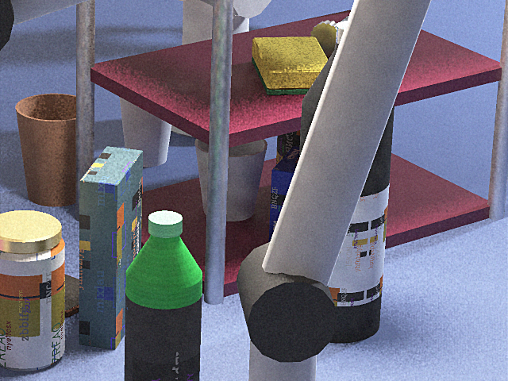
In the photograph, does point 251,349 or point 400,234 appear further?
point 400,234

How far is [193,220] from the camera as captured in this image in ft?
7.40

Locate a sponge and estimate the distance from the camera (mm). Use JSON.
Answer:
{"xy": [287, 63], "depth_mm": 2161}

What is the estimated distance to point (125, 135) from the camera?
2.42m

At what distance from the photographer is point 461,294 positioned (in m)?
2.15

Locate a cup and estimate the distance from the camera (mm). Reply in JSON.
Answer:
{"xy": [48, 148], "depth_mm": 2273}

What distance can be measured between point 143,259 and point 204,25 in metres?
0.68

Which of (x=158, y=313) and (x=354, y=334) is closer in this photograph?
(x=158, y=313)

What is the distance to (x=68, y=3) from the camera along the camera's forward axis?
161.7 centimetres

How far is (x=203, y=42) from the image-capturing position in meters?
2.29

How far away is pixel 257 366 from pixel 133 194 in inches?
11.44

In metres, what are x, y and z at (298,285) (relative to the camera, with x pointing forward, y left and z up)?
(1.724, -0.037, -0.078)

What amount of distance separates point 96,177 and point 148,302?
0.16 m

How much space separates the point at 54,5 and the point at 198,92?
0.55 metres

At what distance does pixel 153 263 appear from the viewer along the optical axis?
184.2 cm

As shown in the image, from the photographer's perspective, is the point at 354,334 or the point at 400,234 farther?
the point at 400,234

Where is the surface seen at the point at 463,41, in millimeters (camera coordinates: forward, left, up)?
(2881, -289, 206)

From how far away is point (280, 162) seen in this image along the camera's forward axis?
2.19 metres

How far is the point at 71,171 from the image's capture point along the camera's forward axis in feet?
7.53
